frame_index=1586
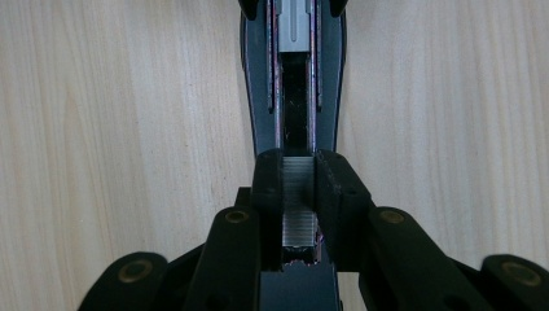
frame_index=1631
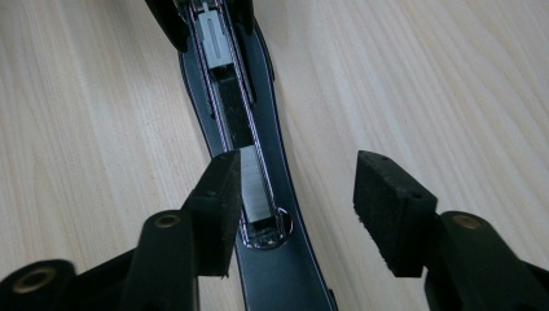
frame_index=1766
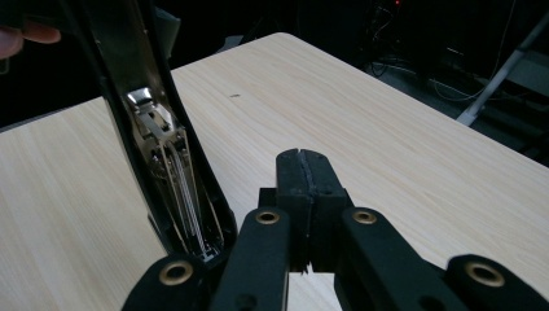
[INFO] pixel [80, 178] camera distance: 28.7 cm
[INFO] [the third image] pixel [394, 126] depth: 39.1 cm
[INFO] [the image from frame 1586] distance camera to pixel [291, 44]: 11.0 cm
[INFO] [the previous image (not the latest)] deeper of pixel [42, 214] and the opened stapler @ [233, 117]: Pixel [42, 214]
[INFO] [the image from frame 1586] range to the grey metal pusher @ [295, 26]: 11.0 cm
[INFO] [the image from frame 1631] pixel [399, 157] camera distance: 17.0 cm
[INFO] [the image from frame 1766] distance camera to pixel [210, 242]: 18.7 cm
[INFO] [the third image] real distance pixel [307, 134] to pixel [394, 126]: 12.8 cm
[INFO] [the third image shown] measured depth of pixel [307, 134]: 36.4 cm
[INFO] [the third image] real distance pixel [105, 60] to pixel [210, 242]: 12.2 cm
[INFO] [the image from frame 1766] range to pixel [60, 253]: 23.5 cm
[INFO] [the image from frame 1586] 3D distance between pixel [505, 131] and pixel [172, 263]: 17.3 cm
